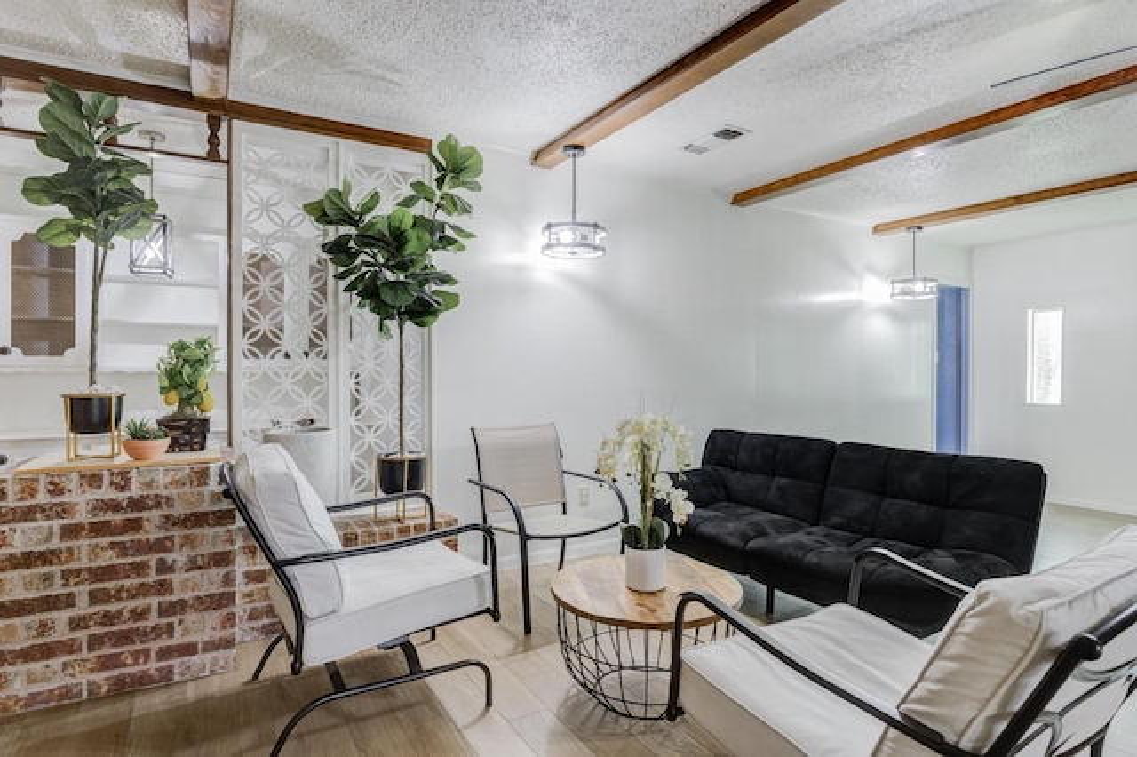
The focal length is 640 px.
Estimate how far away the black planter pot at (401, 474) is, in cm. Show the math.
Edges: (377, 474), (425, 474)
Physical span ≈ 24.3 cm
Apparent span = 425 − 377 = 48 px
Depth = focal length × physical span / apparent span = 640 × 24.3 / 48 = 324.0 cm
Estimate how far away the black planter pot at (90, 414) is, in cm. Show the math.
Edges: (66, 414), (122, 414)
Physical span ≈ 21.7 cm
Apparent span = 122 − 66 = 56 px
Depth = focal length × physical span / apparent span = 640 × 21.7 / 56 = 248.0 cm
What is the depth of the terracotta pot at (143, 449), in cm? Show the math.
Edges: (122, 447), (168, 446)
Physical span ≈ 17.8 cm
Apparent span = √((168 − 122)² + (447 − 446)²) = 46 px
Depth = focal length × physical span / apparent span = 640 × 17.8 / 46 = 247.7 cm
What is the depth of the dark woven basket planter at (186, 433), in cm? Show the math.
Edges: (158, 424), (209, 424)
Physical span ≈ 22.0 cm
Apparent span = 209 − 158 = 51 px
Depth = focal length × physical span / apparent span = 640 × 22.0 / 51 = 276.1 cm
